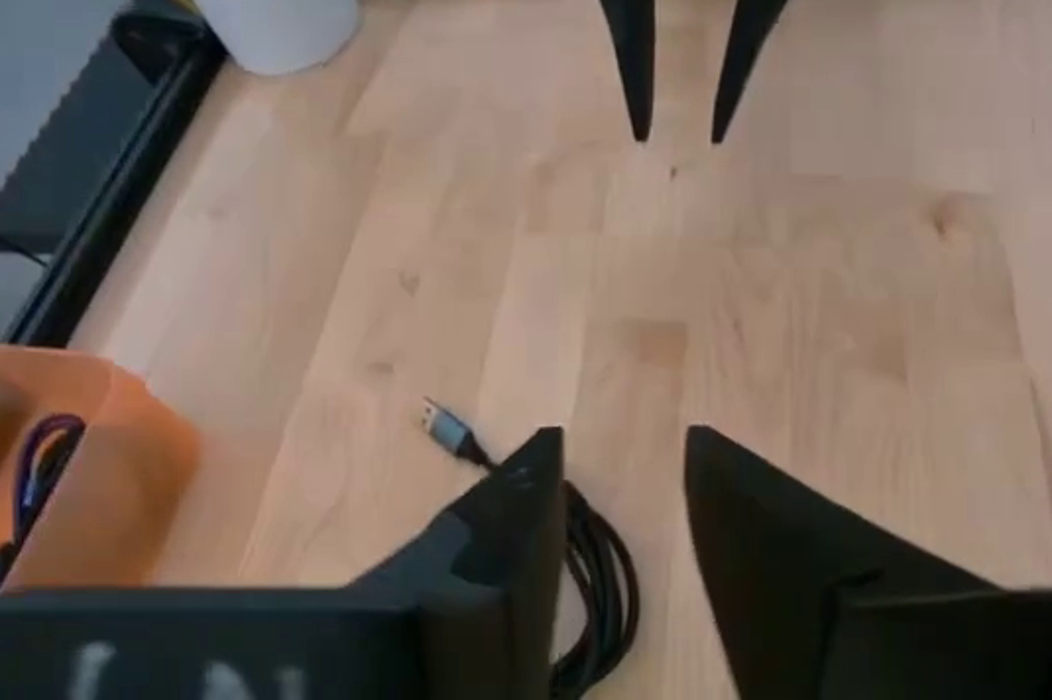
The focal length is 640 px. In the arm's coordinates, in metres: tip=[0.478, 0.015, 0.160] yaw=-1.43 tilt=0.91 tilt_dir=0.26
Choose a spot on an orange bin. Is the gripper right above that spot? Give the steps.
Orange bin: at (0, 386)
Where the gripper would land: (656, 621)
Offset right in the image ≈ -0.305 m
Offset up in the image ≈ 0.105 m
Image right, in the arm's axes = (cos(yaw), sin(yaw)) = (cos(-1.43), sin(-1.43)) = (0.140, -0.990)
Image up, in the arm's axes = (-sin(yaw), cos(yaw)) = (0.990, 0.140)
Move = offset right × image right + offset up × image up = -0.305 × (0.140, -0.990) + 0.105 × (0.990, 0.140) = (0.061, 0.317) m
New position = tip + move = (0.478, 0.015) + (0.061, 0.317) = (0.539, 0.332) m
Length of the move = √(0.061² + 0.317²) = 0.323 m
Lined up (within 0.02 m)? 0.323 ≥ 0.02, so no
